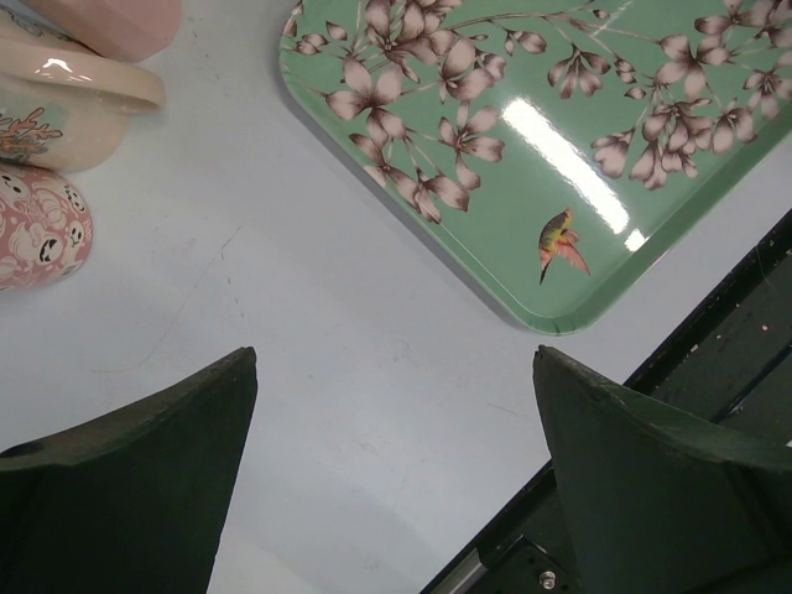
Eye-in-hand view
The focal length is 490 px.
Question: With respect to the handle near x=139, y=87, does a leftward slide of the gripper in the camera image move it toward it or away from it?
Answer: toward it

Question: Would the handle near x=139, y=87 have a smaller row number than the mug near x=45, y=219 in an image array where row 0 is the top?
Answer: yes

